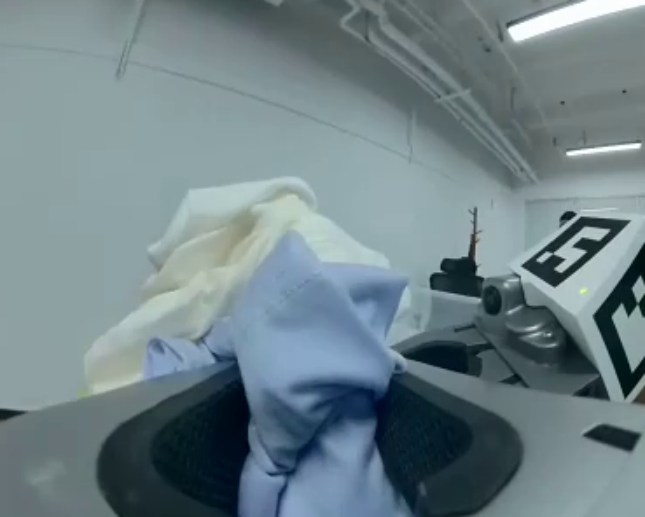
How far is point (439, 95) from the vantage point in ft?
7.32

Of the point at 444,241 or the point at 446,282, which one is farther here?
the point at 444,241

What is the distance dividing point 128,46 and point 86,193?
90.9cm

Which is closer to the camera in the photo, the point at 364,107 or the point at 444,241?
the point at 364,107

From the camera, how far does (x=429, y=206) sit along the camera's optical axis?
2827 mm

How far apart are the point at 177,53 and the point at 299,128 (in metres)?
0.98

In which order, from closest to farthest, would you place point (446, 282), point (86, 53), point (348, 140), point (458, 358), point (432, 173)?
1. point (458, 358)
2. point (86, 53)
3. point (348, 140)
4. point (446, 282)
5. point (432, 173)

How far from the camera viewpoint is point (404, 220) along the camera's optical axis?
2559mm

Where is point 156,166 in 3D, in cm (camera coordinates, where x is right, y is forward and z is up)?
(-91.9, 125.1, 49.8)

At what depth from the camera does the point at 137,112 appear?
114.0 cm

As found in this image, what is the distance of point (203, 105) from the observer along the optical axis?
53.71 inches

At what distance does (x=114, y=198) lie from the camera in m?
1.14

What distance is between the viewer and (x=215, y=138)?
1438mm

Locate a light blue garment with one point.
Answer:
(310, 383)

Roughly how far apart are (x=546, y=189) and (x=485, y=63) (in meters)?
2.78

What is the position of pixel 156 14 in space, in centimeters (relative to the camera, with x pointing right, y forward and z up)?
(-102.9, 107.1, 151.6)

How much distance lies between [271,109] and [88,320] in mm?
1733

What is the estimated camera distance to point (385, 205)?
238.0cm
